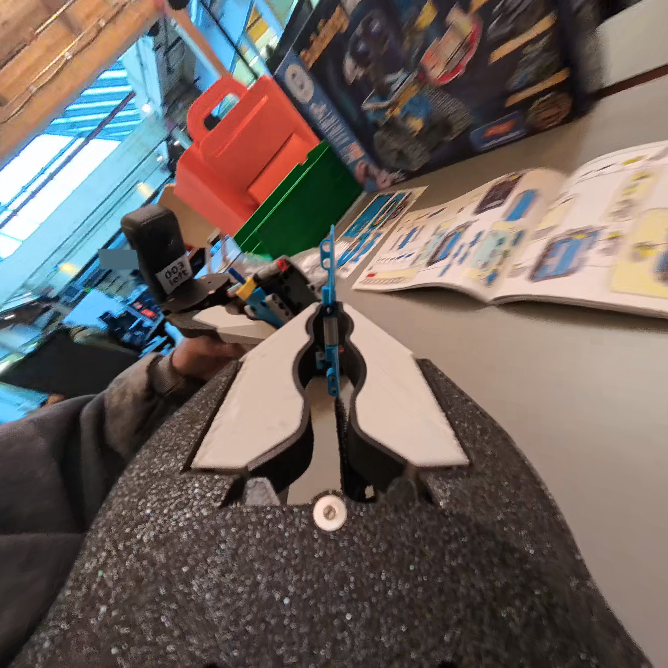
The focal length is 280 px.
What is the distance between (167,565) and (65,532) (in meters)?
0.42

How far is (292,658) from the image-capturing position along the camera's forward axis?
0.121 feet

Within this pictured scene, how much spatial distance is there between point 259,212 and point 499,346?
623mm

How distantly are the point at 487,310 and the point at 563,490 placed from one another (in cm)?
11.8

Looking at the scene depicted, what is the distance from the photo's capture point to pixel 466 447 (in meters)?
0.07

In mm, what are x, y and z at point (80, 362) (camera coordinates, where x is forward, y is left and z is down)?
(1144, 1036, 117)

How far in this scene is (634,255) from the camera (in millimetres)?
149

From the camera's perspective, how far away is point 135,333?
13.733 feet

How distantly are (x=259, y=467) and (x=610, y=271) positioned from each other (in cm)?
19.8

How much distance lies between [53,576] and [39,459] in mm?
120

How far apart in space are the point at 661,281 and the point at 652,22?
34.4 centimetres

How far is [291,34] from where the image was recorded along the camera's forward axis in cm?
104.6

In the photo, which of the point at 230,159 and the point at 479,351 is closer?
the point at 479,351

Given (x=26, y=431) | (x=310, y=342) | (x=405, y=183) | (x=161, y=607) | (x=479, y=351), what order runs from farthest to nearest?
(x=405, y=183) > (x=26, y=431) > (x=479, y=351) > (x=310, y=342) > (x=161, y=607)

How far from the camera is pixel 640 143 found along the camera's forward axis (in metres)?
0.20

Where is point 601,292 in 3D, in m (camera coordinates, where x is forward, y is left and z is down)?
(0.148, -0.141, -0.022)

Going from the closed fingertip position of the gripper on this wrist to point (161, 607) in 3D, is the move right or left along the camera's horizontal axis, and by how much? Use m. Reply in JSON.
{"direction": "left", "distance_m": 0.024}

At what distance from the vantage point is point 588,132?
0.24m

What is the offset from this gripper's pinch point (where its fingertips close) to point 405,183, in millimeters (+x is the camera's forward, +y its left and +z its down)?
(291, -114, -223)

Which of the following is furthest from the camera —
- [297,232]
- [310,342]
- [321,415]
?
[297,232]

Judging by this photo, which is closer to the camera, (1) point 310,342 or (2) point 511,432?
(1) point 310,342

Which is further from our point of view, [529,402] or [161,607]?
[529,402]

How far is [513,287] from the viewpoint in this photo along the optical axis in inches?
7.32

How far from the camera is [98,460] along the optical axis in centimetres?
34.4

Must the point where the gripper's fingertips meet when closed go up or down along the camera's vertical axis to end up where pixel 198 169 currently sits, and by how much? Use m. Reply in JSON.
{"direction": "up", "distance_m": 0.347}

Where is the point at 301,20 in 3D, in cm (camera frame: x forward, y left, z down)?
(97.6, 11.2, -109.4)

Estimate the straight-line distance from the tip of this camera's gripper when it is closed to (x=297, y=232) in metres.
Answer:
0.40
